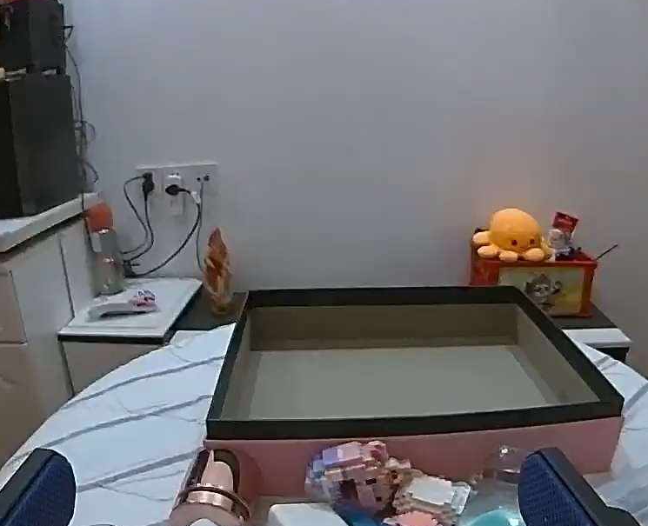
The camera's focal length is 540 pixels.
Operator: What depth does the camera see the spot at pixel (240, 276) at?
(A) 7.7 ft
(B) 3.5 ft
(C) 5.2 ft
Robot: C
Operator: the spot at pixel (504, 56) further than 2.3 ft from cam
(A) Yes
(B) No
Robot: A
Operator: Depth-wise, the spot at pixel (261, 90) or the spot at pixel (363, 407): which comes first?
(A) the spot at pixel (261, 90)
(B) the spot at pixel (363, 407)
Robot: B
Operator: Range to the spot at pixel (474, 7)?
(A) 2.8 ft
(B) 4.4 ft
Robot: B
